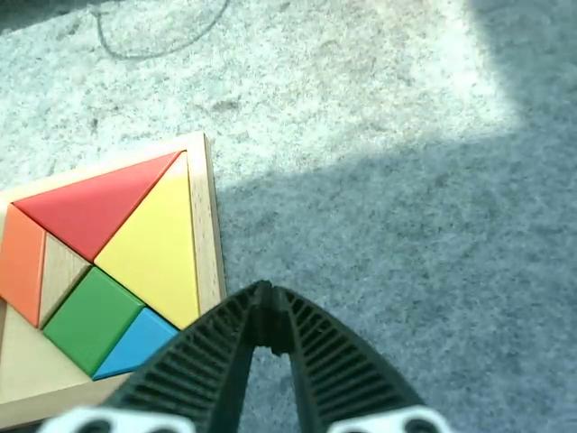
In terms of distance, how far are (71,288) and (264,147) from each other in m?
0.110

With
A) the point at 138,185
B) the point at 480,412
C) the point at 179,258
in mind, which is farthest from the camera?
the point at 138,185

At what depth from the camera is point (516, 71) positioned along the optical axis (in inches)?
7.49

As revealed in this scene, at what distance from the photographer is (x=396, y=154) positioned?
186mm

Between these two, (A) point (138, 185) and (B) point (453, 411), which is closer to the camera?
(B) point (453, 411)

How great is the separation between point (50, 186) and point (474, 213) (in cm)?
20.6

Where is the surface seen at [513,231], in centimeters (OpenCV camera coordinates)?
(8.4, 0.6, 16.0)

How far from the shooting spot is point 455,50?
20.3cm

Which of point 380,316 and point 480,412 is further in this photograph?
point 380,316

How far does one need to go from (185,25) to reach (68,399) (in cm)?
21.9

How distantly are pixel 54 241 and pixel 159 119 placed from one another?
0.275 feet

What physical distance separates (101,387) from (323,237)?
0.108m

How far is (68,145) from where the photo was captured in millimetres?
236

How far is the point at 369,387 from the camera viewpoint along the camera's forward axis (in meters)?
0.086

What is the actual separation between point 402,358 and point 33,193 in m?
0.198

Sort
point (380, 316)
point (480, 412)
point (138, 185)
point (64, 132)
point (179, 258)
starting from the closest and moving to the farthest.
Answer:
1. point (480, 412)
2. point (380, 316)
3. point (179, 258)
4. point (138, 185)
5. point (64, 132)

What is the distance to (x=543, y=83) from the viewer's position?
0.184 m

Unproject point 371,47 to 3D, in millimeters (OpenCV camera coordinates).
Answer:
(39, -90, 217)

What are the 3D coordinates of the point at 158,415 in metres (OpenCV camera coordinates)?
(-0.026, 0.037, 0.077)

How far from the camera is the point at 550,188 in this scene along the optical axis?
0.163 metres

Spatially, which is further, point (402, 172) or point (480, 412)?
point (402, 172)

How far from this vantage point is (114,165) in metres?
0.211

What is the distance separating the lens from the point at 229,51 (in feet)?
0.789
